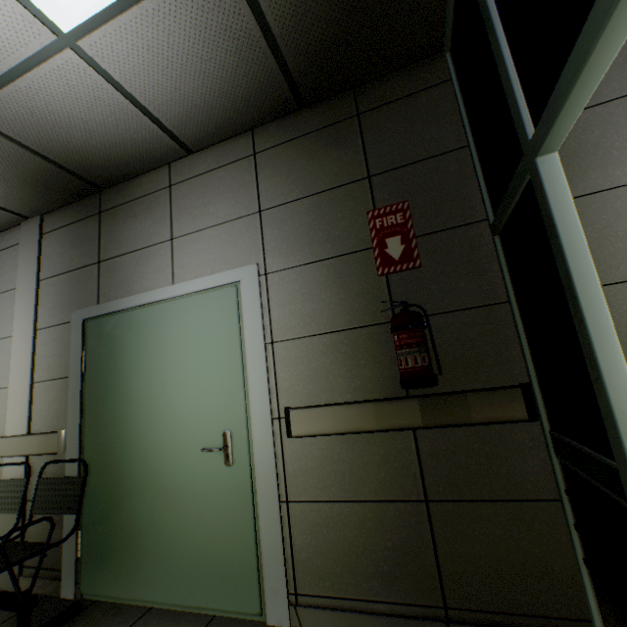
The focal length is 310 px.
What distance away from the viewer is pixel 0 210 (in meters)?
3.01

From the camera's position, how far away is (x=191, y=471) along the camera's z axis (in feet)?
7.04

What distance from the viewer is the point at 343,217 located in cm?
209

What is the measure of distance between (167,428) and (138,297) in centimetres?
106

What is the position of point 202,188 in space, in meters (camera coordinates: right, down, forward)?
(-0.90, -1.01, 2.54)

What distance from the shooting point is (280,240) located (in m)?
2.22

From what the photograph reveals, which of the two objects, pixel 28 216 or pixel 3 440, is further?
pixel 28 216

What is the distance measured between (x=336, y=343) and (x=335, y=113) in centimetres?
164

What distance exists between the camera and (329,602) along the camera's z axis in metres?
1.75

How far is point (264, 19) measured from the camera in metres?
1.73

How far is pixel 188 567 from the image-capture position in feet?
6.70

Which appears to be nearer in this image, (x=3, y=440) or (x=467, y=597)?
(x=467, y=597)

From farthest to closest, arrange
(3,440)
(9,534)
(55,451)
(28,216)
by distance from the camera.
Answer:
1. (28,216)
2. (3,440)
3. (55,451)
4. (9,534)

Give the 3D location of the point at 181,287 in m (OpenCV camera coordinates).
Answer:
(-1.01, -0.20, 2.41)

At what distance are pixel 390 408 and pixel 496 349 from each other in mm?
647

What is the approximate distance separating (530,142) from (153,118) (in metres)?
2.37

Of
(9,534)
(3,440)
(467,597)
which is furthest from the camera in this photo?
(3,440)

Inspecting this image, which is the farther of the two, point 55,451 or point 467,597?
point 55,451

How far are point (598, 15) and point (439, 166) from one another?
130cm

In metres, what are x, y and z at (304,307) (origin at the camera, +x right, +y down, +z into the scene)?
(-0.06, -0.04, 2.08)

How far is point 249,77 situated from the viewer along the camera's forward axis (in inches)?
80.0

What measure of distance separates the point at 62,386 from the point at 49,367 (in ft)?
0.83

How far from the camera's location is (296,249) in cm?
217
